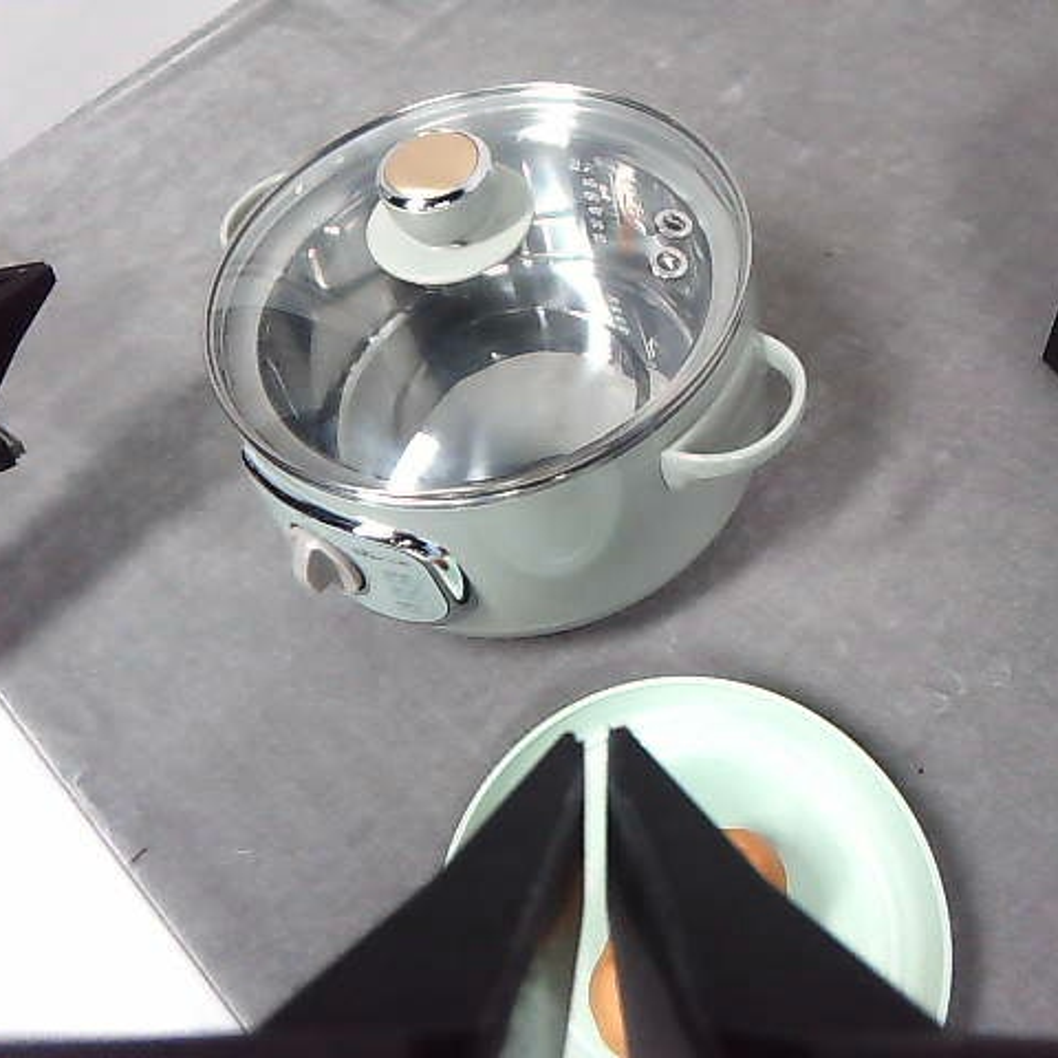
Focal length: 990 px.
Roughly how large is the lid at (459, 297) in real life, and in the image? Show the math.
Actual span ≈ 24.0 cm
Edge pixels: (208, 350), (748, 238)
Span in pixels = √((748 - 208)² + (350 - 238)²) = 551 px
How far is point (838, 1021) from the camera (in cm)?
6.8
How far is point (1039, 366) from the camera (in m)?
0.53
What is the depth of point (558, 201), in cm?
50.2
